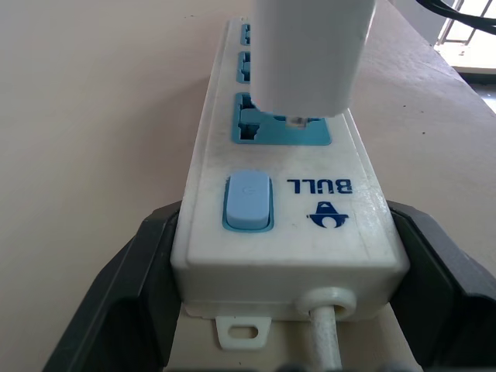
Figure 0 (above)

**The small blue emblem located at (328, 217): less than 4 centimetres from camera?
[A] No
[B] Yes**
A

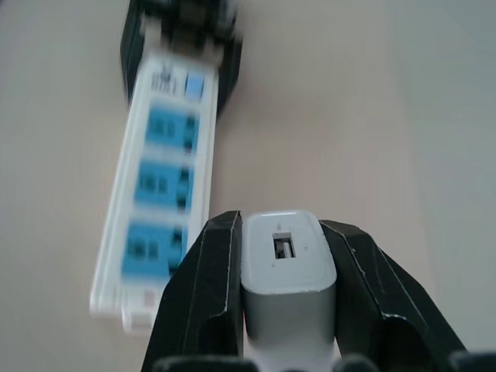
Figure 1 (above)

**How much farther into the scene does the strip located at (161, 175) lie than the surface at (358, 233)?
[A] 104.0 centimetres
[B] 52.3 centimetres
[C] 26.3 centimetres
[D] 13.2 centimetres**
D

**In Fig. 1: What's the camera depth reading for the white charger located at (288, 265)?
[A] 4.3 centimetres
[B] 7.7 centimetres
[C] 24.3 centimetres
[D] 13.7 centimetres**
B

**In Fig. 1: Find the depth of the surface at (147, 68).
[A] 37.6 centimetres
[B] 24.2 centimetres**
B

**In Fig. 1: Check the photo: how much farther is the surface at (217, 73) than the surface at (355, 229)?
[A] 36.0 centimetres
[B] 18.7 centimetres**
B

